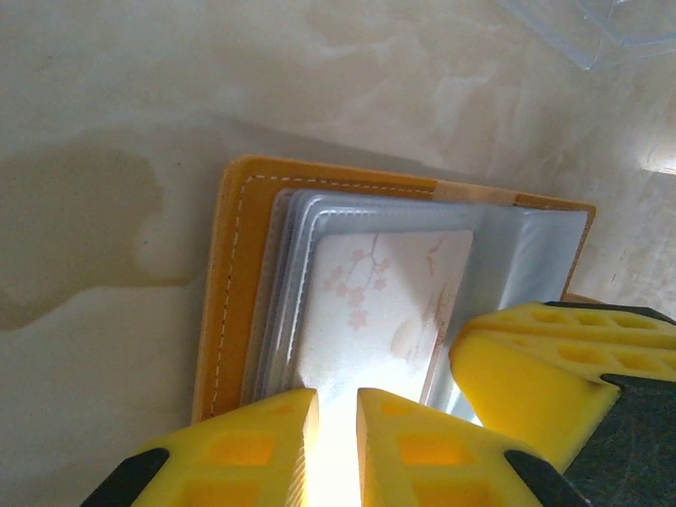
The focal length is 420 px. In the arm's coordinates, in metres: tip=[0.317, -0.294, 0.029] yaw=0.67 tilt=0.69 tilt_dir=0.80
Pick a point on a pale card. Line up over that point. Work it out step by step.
Pale card: at (386, 302)
Where the gripper would land: (320, 396)
Gap right in the image: about 0.019 m
Gap up in the image: about 0.019 m
Image right, in the arm's axes = (cos(yaw), sin(yaw)) = (cos(0.67), sin(0.67)) = (0.784, 0.621)
Image up, in the arm's axes = (-sin(yaw), cos(yaw)) = (-0.621, 0.784)
Move = gap right * image right + gap up * image up = 0.019 * (0.784, 0.621) + 0.019 * (-0.621, 0.784) = (0.003, 0.027) m
New position = tip + move = (0.317, -0.294) + (0.003, 0.027) = (0.320, -0.267) m
Distance to move = sqrt(0.003^2 + 0.027^2) = 0.027 m
Lined up to begin with (within 0.02 m)? 0.027 >= 0.02, so no
